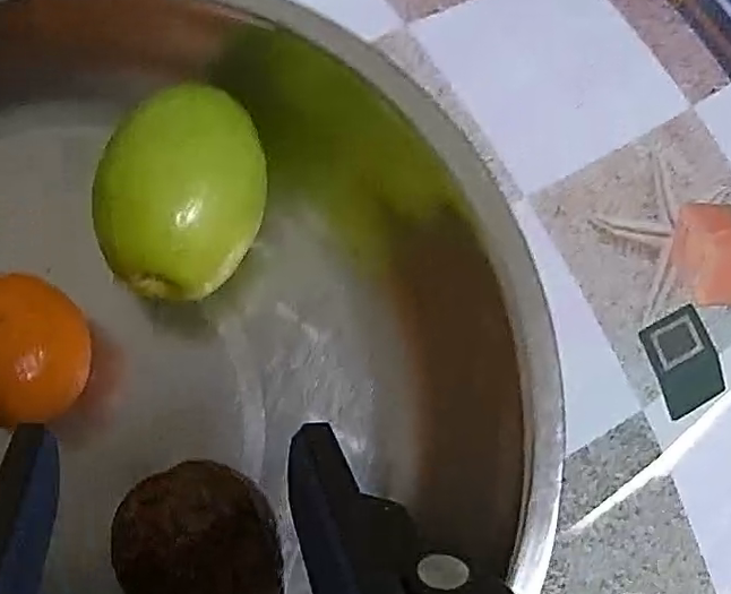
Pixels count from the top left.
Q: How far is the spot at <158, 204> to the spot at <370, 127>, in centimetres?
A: 5.0
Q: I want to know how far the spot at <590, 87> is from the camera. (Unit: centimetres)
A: 18.4
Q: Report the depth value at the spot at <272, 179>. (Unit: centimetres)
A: 16.7
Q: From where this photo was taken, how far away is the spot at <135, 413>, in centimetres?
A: 15.4
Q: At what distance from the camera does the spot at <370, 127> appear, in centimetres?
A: 15.1
